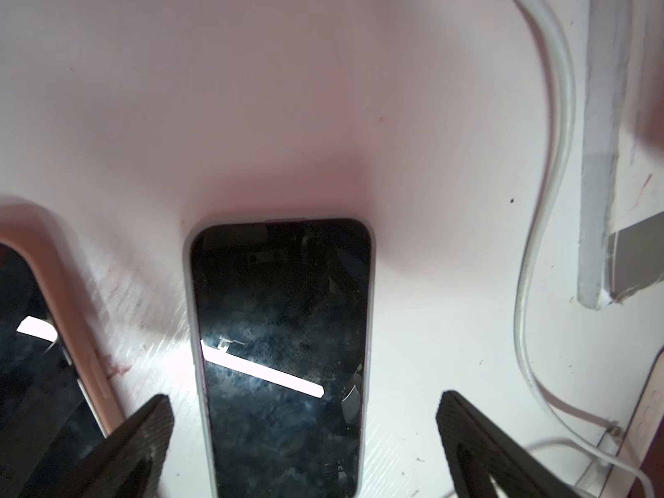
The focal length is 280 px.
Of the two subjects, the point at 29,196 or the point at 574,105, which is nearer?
the point at 29,196

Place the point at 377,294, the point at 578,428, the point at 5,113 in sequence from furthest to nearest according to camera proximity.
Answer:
the point at 578,428 → the point at 377,294 → the point at 5,113

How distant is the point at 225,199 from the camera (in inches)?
4.05

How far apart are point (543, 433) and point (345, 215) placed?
0.689 feet

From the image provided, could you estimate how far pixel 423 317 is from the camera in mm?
148

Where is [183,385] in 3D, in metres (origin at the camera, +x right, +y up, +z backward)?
(-0.065, -0.056, -0.116)

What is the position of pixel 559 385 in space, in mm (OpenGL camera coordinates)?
(147, -84, -198)

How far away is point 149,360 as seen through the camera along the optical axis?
10.8cm

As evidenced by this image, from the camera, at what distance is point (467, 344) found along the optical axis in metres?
0.162

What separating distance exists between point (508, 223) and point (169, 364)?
171mm

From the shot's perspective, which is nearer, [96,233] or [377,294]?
[96,233]

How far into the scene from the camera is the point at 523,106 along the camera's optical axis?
13.5 centimetres

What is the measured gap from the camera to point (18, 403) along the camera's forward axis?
0.086 metres

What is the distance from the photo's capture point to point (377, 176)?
0.121 meters

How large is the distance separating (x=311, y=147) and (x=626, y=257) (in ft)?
0.599

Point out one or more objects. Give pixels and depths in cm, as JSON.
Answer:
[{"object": "grey phone", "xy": [280, 323], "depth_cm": 11.3}]

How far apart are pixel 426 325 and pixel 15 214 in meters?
0.173

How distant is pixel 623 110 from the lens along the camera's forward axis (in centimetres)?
13.8
